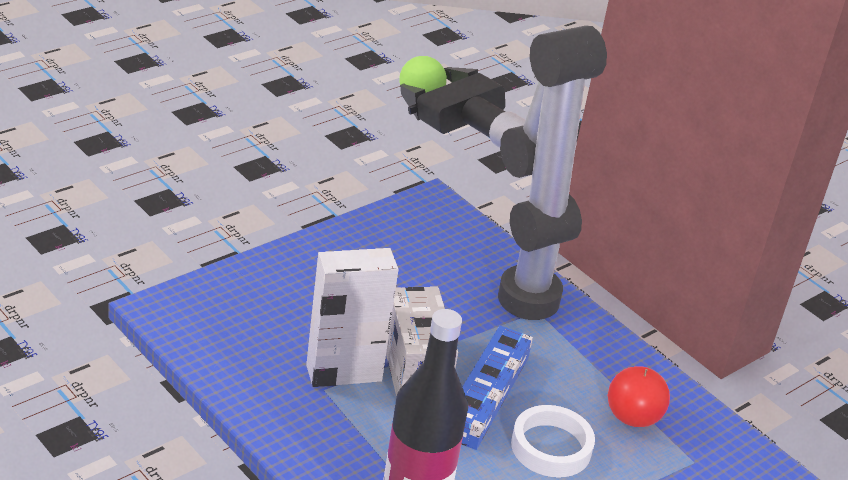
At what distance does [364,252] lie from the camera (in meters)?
1.801

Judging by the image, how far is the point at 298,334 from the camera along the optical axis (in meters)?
1.945

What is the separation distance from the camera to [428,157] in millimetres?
3834

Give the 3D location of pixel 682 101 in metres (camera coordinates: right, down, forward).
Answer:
(0.526, -0.282, 3.123)

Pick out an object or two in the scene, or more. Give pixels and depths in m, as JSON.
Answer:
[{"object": "bottle", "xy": [430, 410], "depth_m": 1.568}]

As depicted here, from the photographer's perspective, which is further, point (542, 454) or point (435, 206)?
point (435, 206)

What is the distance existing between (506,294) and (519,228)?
0.101 metres

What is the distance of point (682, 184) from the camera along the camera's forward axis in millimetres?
3197

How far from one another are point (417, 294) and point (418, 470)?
33.9 centimetres

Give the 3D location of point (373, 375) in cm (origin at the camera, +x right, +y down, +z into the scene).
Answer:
(-6.2, 16.6, 188.2)

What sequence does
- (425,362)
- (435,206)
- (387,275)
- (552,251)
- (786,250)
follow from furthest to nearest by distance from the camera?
(786,250) > (435,206) > (552,251) > (387,275) > (425,362)

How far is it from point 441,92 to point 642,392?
1.676ft

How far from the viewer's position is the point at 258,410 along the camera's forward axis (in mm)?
1828

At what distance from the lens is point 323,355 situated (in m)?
1.840

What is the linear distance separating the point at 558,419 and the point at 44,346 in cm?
156.3

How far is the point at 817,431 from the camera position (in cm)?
320.4

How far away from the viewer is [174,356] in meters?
1.884

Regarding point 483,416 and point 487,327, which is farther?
point 487,327
